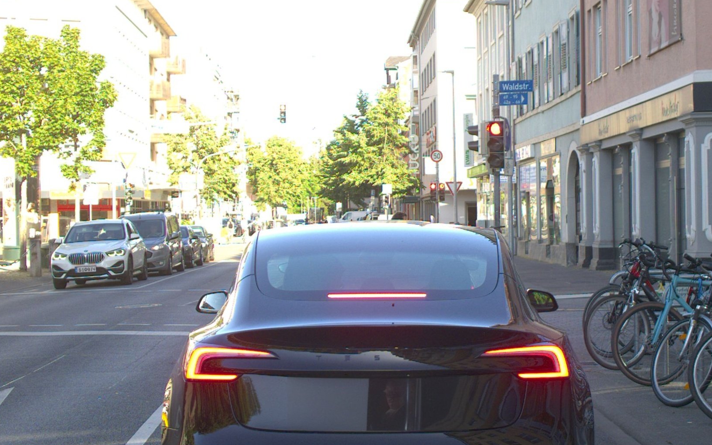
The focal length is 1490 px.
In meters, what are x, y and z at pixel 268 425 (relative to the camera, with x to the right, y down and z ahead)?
(-0.34, 0.78, 5.74)

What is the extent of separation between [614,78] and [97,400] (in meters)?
26.7

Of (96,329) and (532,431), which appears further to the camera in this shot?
(96,329)

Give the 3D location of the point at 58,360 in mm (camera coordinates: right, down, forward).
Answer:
(-3105, 1440, 15577)

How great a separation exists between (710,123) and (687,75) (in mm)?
2224

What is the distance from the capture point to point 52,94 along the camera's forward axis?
44.9 m

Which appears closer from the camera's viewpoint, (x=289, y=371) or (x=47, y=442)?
(x=289, y=371)

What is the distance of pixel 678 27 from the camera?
2962 cm

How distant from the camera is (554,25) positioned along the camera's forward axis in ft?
157

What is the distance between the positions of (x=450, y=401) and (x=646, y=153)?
2772 cm

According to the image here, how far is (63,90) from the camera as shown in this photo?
4516cm

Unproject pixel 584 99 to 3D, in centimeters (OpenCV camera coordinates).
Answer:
(646, -345, 4203)

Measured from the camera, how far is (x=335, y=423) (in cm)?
569

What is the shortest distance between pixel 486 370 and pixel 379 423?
0.46 m

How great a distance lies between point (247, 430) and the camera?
566 cm

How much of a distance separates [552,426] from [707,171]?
22.4 metres

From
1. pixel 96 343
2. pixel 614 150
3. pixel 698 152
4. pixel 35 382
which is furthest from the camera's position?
pixel 614 150

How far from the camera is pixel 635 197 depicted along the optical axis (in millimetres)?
34929

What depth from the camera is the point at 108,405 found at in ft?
38.7

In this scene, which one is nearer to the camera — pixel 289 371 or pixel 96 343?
pixel 289 371

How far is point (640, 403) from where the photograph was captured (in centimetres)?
1155

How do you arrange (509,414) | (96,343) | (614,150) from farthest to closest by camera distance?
(614,150)
(96,343)
(509,414)

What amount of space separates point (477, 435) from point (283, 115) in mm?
59382
